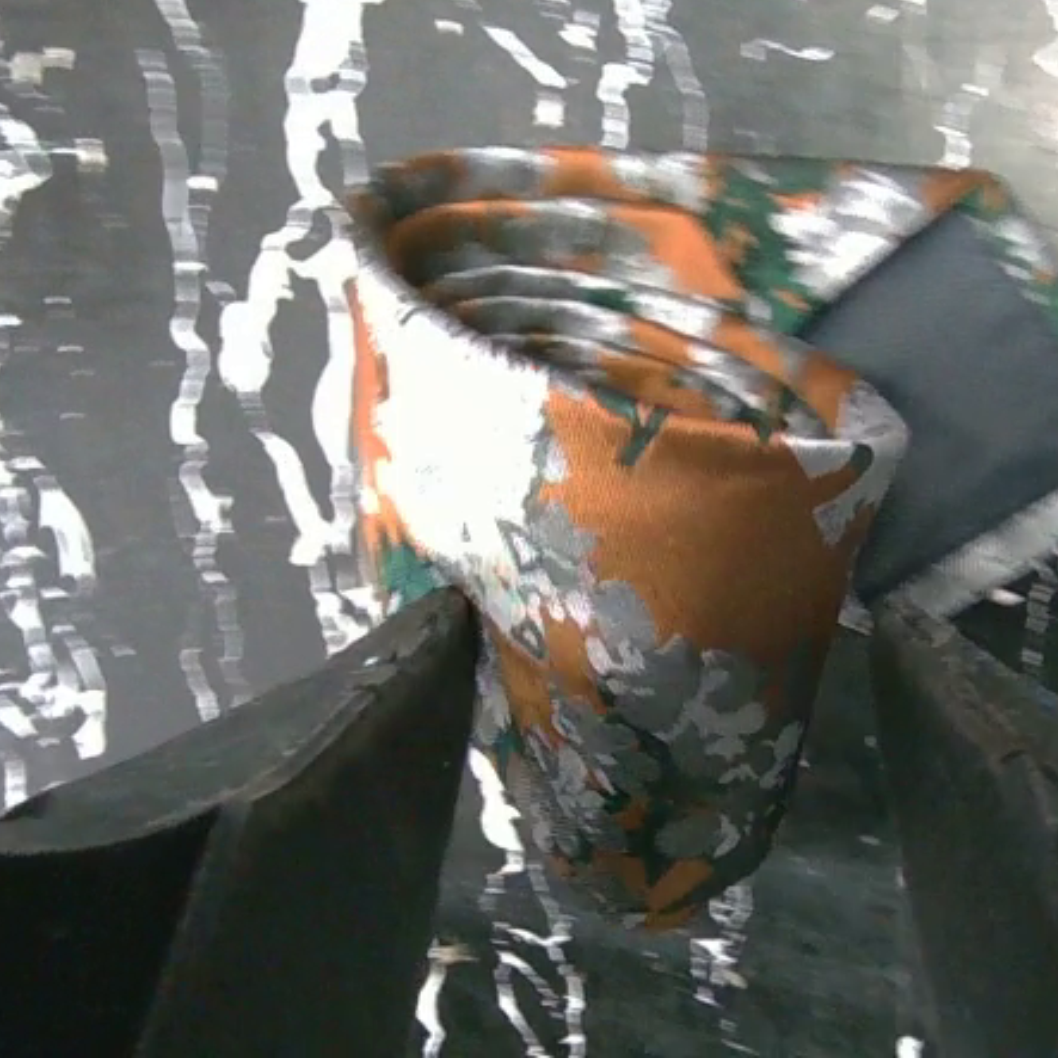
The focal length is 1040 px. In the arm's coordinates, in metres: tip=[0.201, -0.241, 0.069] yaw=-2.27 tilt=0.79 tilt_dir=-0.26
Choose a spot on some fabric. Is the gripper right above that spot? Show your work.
Fabric: pixel (629, 454)
Spot straight below the gripper: (666, 617)
Gap right in the image: about 0.014 m, after correcting for the viewing angle (in raw pixels, the point is left of the landing spot)
Gap up in the image: about 0.029 m
Image right, in the arm's axes = (cos(yaw), sin(yaw)) = (cos(-2.27), sin(-2.27)) = (-0.644, -0.765)
Image up, in the arm's axes = (-sin(yaw), cos(yaw)) = (0.765, -0.644)
Move = gap right * image right + gap up * image up = 0.014 * (-0.644, -0.765) + 0.029 * (0.765, -0.644) = (0.013, -0.029) m
Target = tip + move = (0.201, -0.241) + (0.013, -0.029) = (0.214, -0.270) m
Distance to move = sqrt(0.013^2 + (-0.029)^2) = 0.032 m
Lined up (within 0.02 m)? 0.032 >= 0.02, so no
